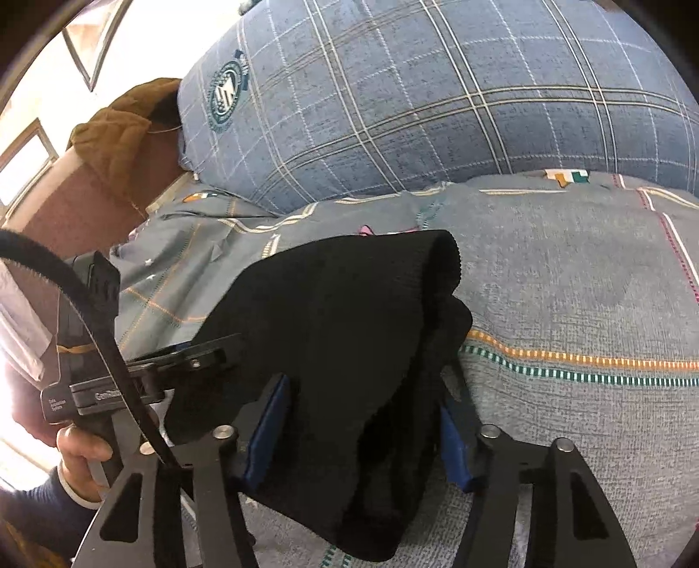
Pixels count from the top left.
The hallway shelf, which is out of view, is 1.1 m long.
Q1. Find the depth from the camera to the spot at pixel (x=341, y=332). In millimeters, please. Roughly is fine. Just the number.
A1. 108

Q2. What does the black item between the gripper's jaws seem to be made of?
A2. It seems to be made of soft fabric.

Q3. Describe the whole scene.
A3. A folded black cloth item sits between the dark jaws of a gripper, on a grey-blue denim-like surface with colourful stitching. Behind it is a large blue plaid cushion with a round emblem. On the left, a hand holds a black device, and something brown lies in the background.

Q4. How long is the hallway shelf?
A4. The hallway shelf is 1.1 m long.

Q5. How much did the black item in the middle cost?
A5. Can't tell from the photo.

